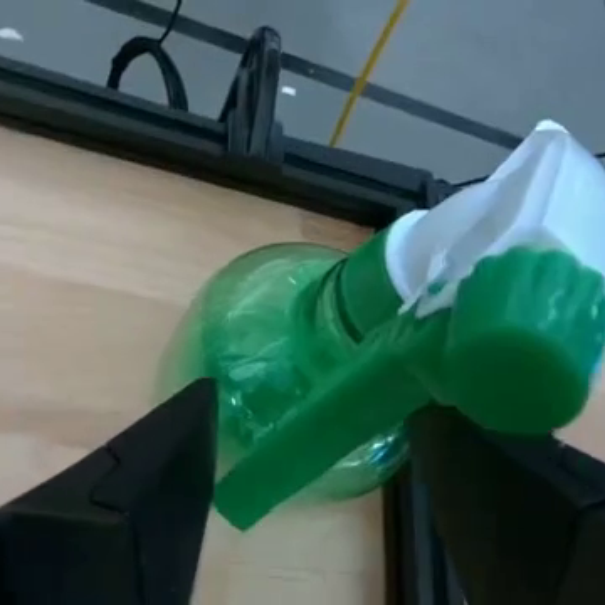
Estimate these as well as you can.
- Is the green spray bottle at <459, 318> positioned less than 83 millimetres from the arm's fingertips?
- Yes.
